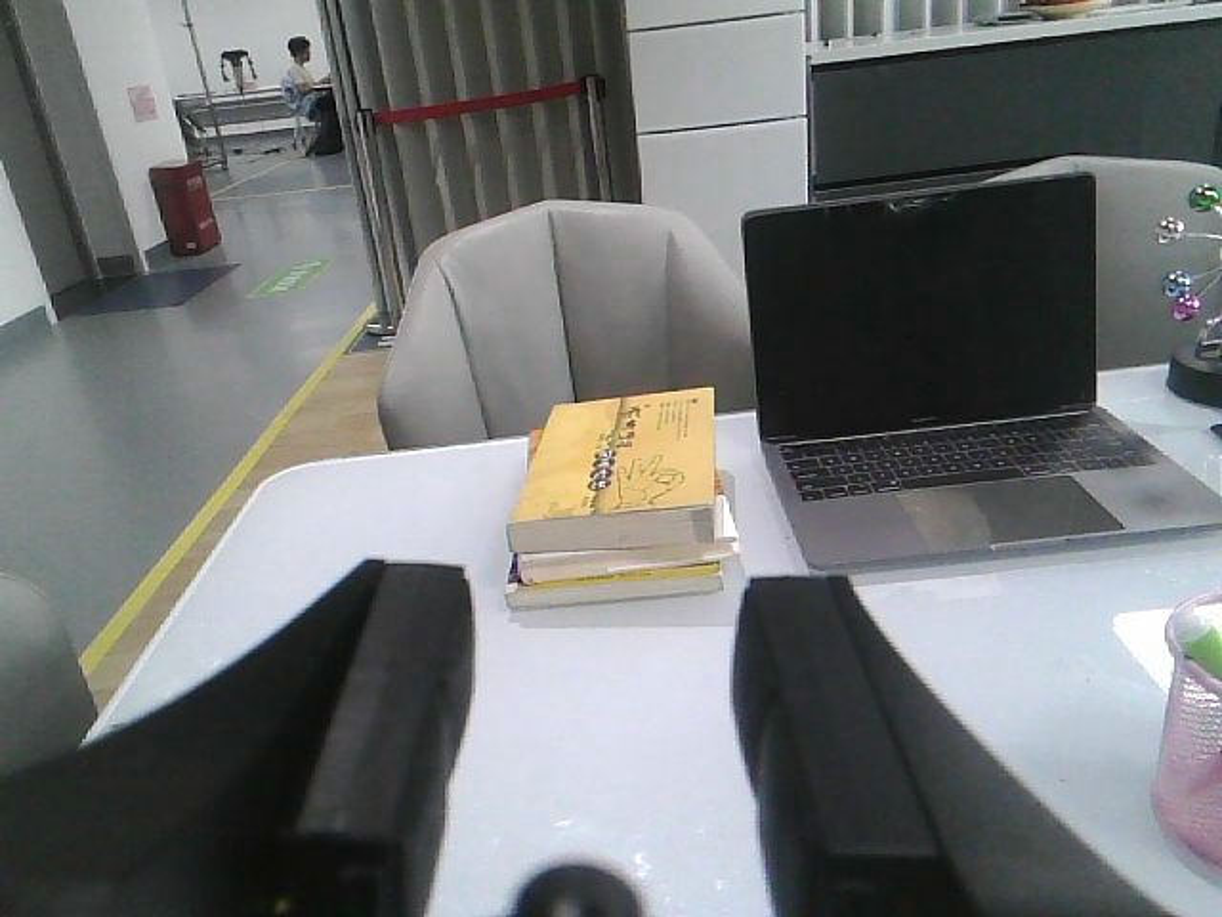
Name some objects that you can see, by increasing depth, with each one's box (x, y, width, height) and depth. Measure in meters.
yellow book: [508, 388, 208, 164], 0.695 m
gray chair: [0, 573, 95, 206], 0.738 m
laptop: [743, 174, 479, 397], 0.829 m
gray chair: [997, 155, 225, 214], 1.084 m
gray chair: [378, 201, 376, 248], 1.175 m

